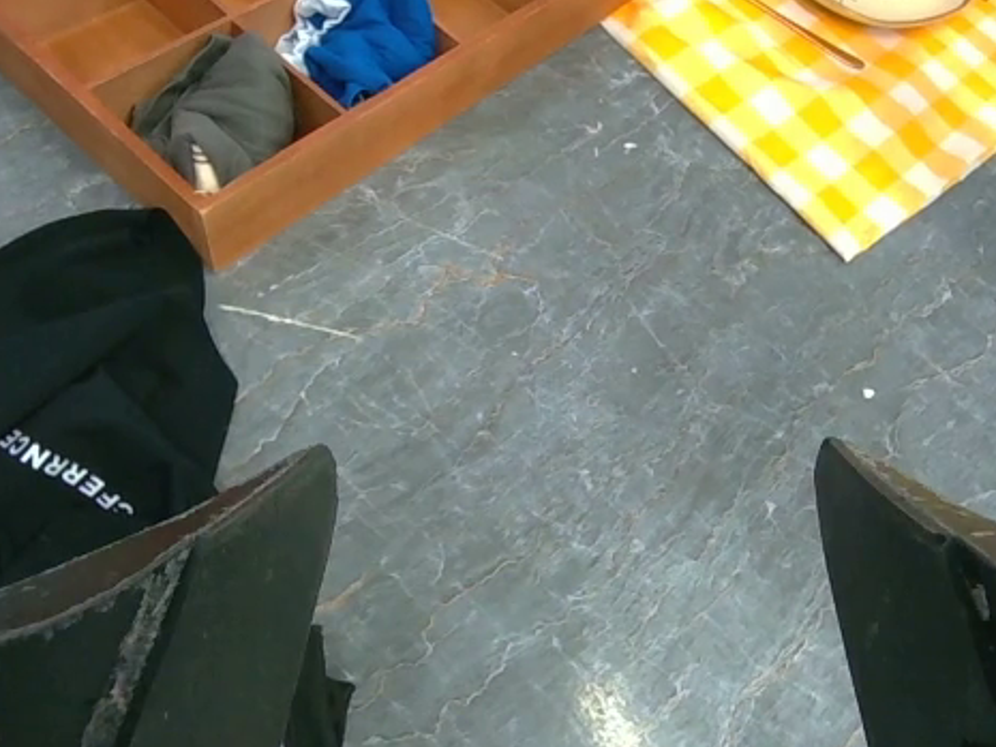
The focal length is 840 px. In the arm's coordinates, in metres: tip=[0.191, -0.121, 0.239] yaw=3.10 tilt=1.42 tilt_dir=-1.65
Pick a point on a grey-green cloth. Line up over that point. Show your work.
Grey-green cloth: pixel (225, 103)
Going straight down, the gripper lands at: (450, 684)
Gap right in the image ~ -0.132 m
Gap up in the image ~ 0.248 m
Image right, in the arm's axes = (cos(yaw), sin(yaw)) = (cos(3.10), sin(3.10)) = (-0.999, 0.042)
Image up, in the arm's axes = (-sin(yaw), cos(yaw)) = (-0.042, -0.999)
Move = gap right * image right + gap up * image up = -0.132 * (-0.999, 0.042) + 0.248 * (-0.042, -0.999) = (0.121, -0.253) m
New position = tip + move = (0.191, -0.121) + (0.121, -0.253) = (0.312, -0.374) m
Distance to move = sqrt(0.121**2 + (-0.253)**2) = 0.280 m
Lined up before moving (within 0.02 m)? 0.280 >= 0.02, so no
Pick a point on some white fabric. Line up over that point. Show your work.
White fabric: pixel (318, 3)
Going straight down, the gripper lands at: (450, 684)
Gap right in the image ~ -0.103 m
Gap up in the image ~ 0.328 m
Image right, in the arm's axes = (cos(yaw), sin(yaw)) = (cos(3.10), sin(3.10)) = (-0.999, 0.042)
Image up, in the arm's axes = (-sin(yaw), cos(yaw)) = (-0.042, -0.999)
Move = gap right * image right + gap up * image up = -0.103 * (-0.999, 0.042) + 0.328 * (-0.042, -0.999) = (0.089, -0.332) m
New position = tip + move = (0.191, -0.121) + (0.089, -0.332) = (0.280, -0.453) m
Distance to move = sqrt(0.089**2 + (-0.332)**2) = 0.344 m
Lined up before moving (within 0.02 m)? 0.344 >= 0.02, so no
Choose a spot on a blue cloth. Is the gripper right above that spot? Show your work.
Blue cloth: pixel (384, 39)
Going straight down, the gripper lands at: (450, 684)
Gap right in the image ~ -0.066 m
Gap up in the image ~ 0.305 m
Image right, in the arm's axes = (cos(yaw), sin(yaw)) = (cos(3.10), sin(3.10)) = (-0.999, 0.042)
Image up, in the arm's axes = (-sin(yaw), cos(yaw)) = (-0.042, -0.999)
Move = gap right * image right + gap up * image up = -0.066 * (-0.999, 0.042) + 0.305 * (-0.042, -0.999) = (0.053, -0.307) m
New position = tip + move = (0.191, -0.121) + (0.053, -0.307) = (0.244, -0.428) m
Distance to move = sqrt(0.053**2 + (-0.307)**2) = 0.312 m
Lined up (within 0.02 m)? 0.312 >= 0.02, so no
